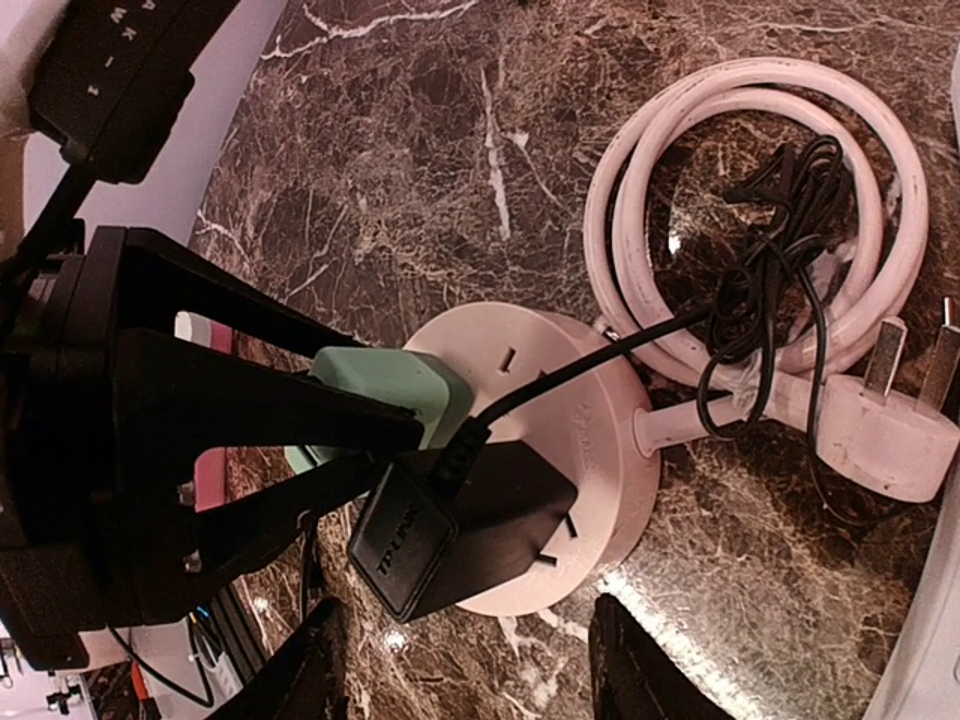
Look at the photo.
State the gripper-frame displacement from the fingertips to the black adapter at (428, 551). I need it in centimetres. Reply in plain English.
That's 0.8 cm left, 0.7 cm up and 1.3 cm forward.

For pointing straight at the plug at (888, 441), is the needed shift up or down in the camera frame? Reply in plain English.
Up, as the camera sees it.

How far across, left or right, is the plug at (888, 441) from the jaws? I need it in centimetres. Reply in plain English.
About 8.8 cm right.

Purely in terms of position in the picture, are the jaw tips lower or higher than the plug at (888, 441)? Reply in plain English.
The jaw tips are lower in the picture.

